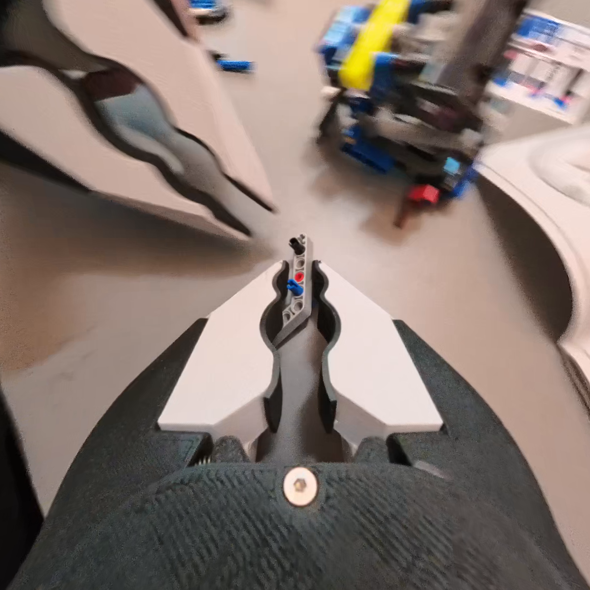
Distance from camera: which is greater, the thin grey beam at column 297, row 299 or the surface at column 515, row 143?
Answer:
The surface at column 515, row 143
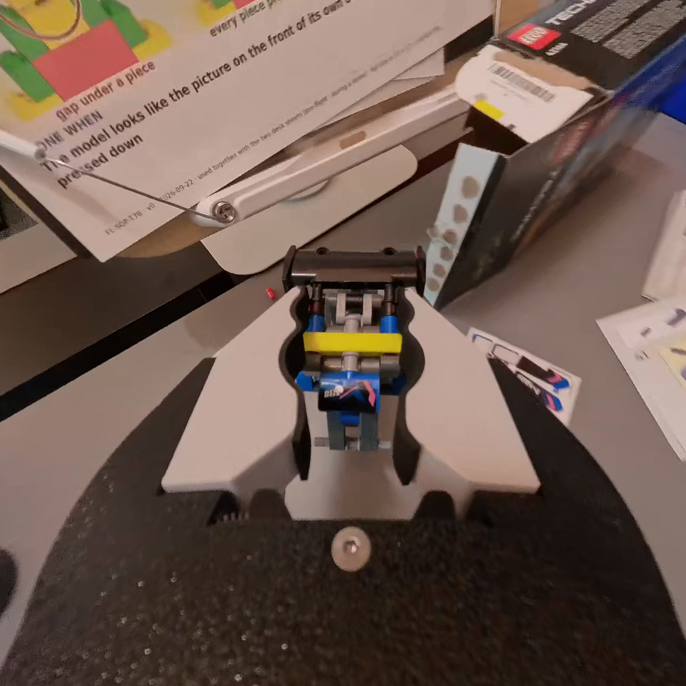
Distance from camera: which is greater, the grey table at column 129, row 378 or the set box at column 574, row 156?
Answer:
The grey table
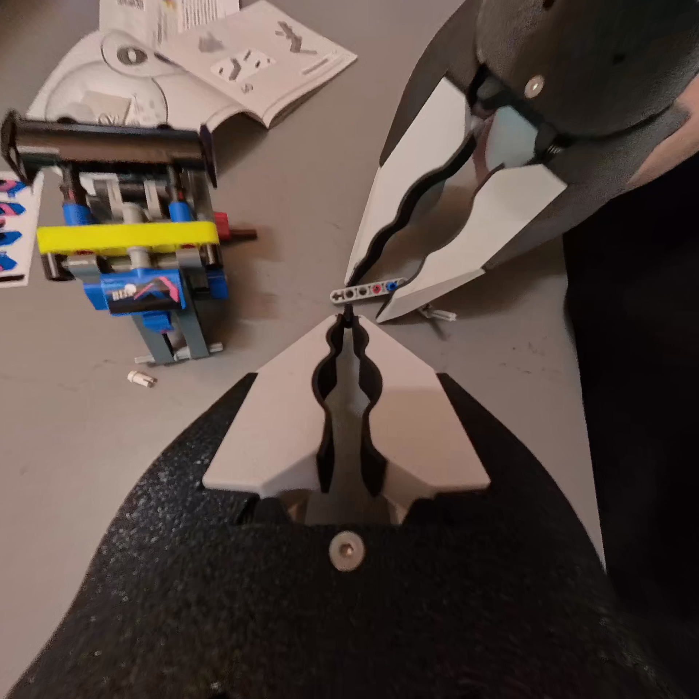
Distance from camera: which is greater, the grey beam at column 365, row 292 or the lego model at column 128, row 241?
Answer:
The grey beam
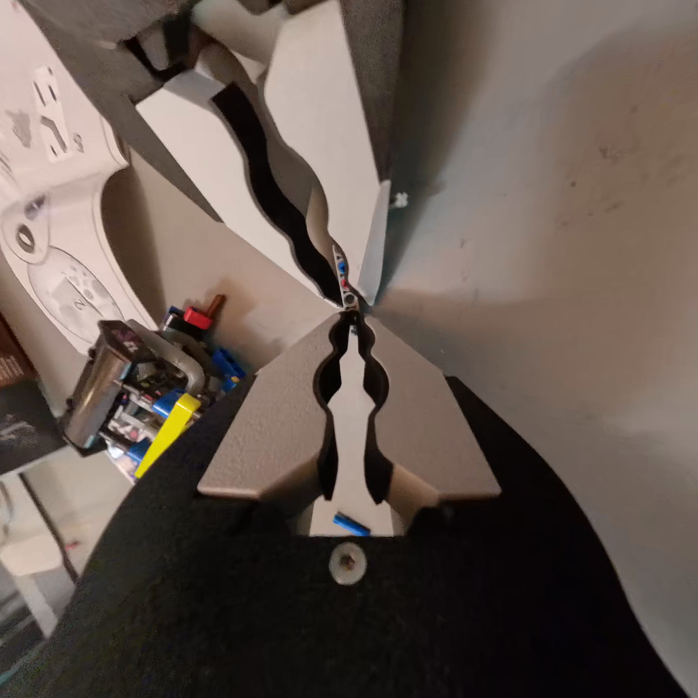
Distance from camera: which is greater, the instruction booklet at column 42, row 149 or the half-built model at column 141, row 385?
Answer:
The instruction booklet
